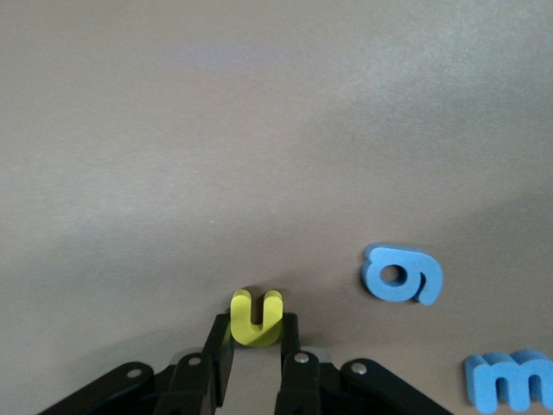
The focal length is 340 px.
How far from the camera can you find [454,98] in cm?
14.3

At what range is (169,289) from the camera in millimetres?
164

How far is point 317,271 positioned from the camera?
15.7 cm

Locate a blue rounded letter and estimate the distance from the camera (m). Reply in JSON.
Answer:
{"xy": [403, 273], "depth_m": 0.151}

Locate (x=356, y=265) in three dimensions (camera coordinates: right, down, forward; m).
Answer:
(0.036, 0.026, 0.155)

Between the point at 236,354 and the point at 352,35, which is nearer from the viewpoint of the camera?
the point at 352,35

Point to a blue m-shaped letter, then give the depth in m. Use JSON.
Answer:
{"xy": [511, 380], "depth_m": 0.149}

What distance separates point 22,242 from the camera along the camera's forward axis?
167 millimetres

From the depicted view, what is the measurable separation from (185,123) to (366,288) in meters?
0.114

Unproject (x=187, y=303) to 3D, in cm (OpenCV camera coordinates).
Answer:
(-4.5, 4.6, 16.4)

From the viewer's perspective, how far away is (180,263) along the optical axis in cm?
16.2

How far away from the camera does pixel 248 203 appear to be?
0.156 meters

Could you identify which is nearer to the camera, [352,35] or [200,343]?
[352,35]

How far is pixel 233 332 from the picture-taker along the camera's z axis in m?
0.149

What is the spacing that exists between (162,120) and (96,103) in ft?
0.108

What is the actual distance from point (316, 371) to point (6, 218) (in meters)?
0.167

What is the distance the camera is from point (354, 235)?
154 mm

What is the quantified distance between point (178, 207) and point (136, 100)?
53 millimetres
